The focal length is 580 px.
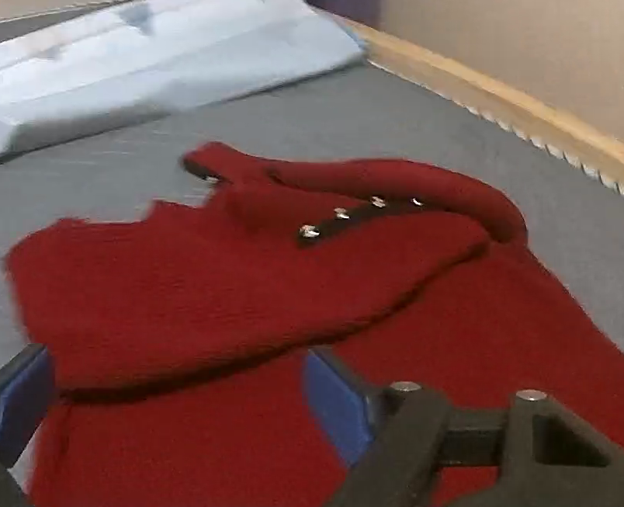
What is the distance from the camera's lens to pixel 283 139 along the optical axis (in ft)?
2.964

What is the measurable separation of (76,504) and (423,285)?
42.0cm

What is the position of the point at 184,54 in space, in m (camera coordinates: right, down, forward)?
(-0.223, -0.360, 0.993)

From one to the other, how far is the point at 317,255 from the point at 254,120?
37.6 cm

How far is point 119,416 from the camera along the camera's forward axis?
1.530 feet

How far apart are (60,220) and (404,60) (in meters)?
0.792

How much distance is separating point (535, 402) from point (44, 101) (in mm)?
910

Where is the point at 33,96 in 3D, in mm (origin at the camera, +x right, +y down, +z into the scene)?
(-443, -255, 838)

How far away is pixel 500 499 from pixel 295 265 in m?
0.580

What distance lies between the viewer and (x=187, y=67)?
97.6 centimetres

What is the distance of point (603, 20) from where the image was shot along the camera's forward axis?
1106 millimetres

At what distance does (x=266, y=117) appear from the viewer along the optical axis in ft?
3.151

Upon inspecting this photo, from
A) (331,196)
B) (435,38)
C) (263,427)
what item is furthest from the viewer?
(435,38)

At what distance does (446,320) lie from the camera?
60.1cm

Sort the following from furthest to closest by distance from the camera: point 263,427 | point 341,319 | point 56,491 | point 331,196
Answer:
1. point 331,196
2. point 341,319
3. point 263,427
4. point 56,491

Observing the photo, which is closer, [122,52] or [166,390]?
[166,390]

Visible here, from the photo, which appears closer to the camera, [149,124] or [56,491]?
[56,491]

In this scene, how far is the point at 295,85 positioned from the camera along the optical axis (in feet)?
3.555

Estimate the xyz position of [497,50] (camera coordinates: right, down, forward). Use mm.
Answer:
(494, -499, 1367)

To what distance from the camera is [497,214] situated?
2.268 ft

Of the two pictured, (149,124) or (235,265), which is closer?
(235,265)

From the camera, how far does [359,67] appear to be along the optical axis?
3.937 ft

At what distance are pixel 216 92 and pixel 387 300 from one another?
1.761 ft
